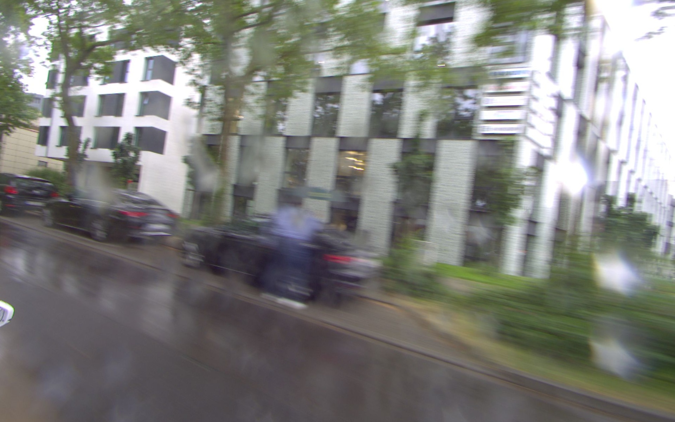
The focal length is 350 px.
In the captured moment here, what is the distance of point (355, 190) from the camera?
938 inches

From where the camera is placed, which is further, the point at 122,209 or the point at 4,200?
the point at 4,200

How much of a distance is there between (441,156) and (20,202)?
18065 mm

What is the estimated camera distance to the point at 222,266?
23.0 ft

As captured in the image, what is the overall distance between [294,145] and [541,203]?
50.2ft

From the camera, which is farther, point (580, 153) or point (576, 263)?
point (580, 153)

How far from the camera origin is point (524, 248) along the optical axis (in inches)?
736

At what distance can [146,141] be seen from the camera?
30125 millimetres

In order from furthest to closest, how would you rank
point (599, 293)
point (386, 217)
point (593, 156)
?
point (386, 217) > point (593, 156) > point (599, 293)

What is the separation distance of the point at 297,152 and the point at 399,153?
8.49 metres

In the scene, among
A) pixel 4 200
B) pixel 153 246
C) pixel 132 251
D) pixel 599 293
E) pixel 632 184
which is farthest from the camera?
pixel 632 184

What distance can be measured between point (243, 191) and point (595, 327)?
22884mm

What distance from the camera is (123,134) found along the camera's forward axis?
1248 inches

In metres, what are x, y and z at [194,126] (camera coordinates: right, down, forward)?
(-13.99, -8.81, 33.63)

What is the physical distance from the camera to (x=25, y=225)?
10414 millimetres

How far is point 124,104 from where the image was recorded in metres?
31.8

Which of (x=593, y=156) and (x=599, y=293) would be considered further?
(x=593, y=156)

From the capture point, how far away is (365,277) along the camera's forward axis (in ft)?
20.0

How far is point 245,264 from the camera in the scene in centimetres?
658

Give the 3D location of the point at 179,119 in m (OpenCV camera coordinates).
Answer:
(-14.74, -9.04, 32.14)

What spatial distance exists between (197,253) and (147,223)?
2.86 m

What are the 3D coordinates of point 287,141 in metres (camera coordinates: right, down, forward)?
(-3.44, -5.12, 23.37)

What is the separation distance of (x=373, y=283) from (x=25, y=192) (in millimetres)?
13263
